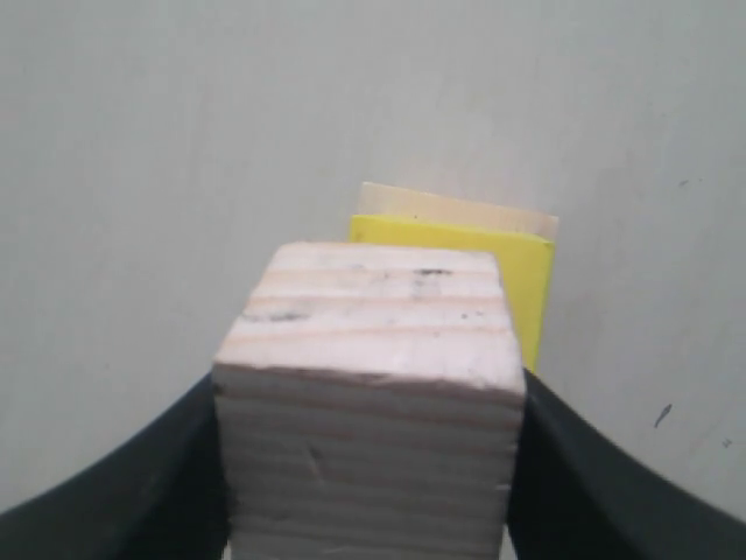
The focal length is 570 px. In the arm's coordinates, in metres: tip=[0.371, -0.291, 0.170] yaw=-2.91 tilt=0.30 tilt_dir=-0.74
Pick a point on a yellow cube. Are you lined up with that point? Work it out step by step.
Yellow cube: at (519, 274)
Where the gripper would land: (378, 407)
Offset right in the picture ≈ 0.032 m
Offset up in the picture ≈ 0.021 m
Picture right, in the arm's axes = (cos(yaw), sin(yaw)) = (cos(-2.91), sin(-2.91)) = (-0.973, -0.230)
Picture up, in the arm's axes = (-sin(yaw), cos(yaw)) = (0.230, -0.973)
Move = offset right * picture right + offset up * picture up = 0.032 * (-0.973, -0.230) + 0.021 * (0.230, -0.973) = (-0.026, -0.028) m
Target = tip + move = (0.371, -0.291) + (-0.026, -0.028) = (0.345, -0.319) m
Length of the move = sqrt((-0.026)^2 + (-0.028)^2) = 0.038 m
Lined up (within 0.02 m)? 0.038 >= 0.02, so no
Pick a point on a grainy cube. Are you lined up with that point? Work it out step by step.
Grainy cube: at (373, 398)
Where the gripper would land: (378, 407)
Offset right in the picture ≈ 0.005 m
Offset up in the picture ≈ 0.015 m
Picture right, in the arm's axes = (cos(yaw), sin(yaw)) = (cos(-2.91), sin(-2.91)) = (-0.973, -0.230)
Picture up, in the arm's axes = (-sin(yaw), cos(yaw)) = (0.230, -0.973)
Move = offset right * picture right + offset up * picture up = 0.005 * (-0.973, -0.230) + 0.015 * (0.230, -0.973) = (-0.001, -0.016) m
Target = tip + move = (0.371, -0.291) + (-0.001, -0.016) = (0.370, -0.307) m
Length of the move = sqrt((-0.001)^2 + (-0.016)^2) = 0.016 m
Lined up (within 0.02 m)? 0.016 < 0.02, so yes
